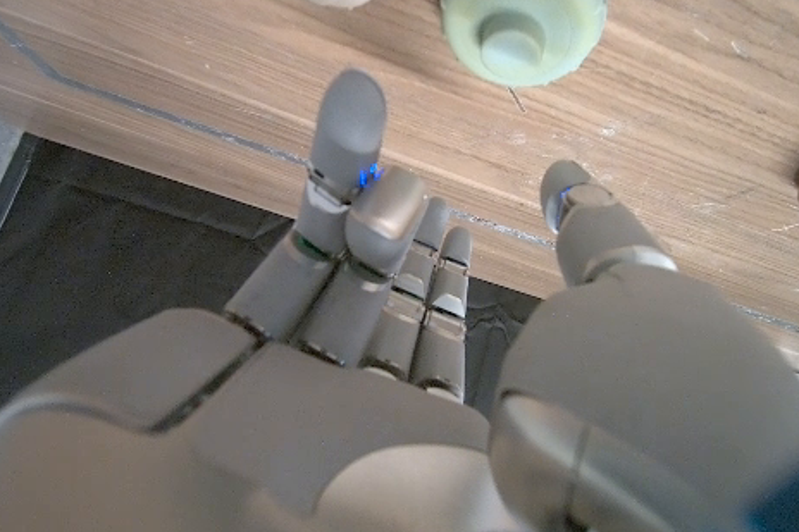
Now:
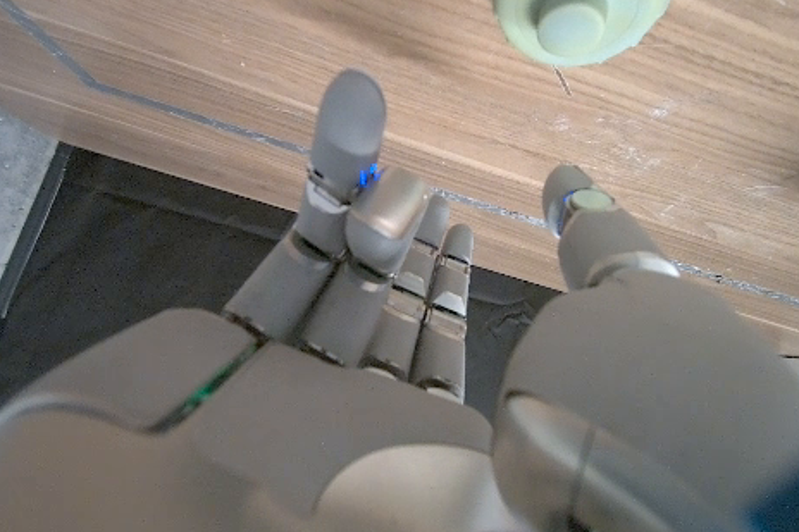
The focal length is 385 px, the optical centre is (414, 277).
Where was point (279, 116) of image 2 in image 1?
[247, 117]
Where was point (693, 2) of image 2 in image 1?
[627, 33]
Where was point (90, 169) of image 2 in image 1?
[56, 162]
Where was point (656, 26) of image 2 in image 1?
[596, 52]
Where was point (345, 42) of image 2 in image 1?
[306, 50]
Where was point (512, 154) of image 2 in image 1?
[475, 164]
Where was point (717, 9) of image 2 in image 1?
[649, 41]
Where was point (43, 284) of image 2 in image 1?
[4, 279]
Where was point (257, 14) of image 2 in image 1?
[218, 19]
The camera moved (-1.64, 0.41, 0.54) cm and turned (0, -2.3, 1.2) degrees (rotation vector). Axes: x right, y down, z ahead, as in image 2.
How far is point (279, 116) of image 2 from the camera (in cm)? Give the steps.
Match in image 1: (247, 117)
Lens distortion: small, but non-square pixels can throw off triangulation
Estimated depth: about 32.6 cm
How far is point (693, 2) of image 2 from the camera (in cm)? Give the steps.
Match in image 1: (627, 33)
Lens distortion: small, but non-square pixels can throw off triangulation
Estimated depth: about 15.0 cm
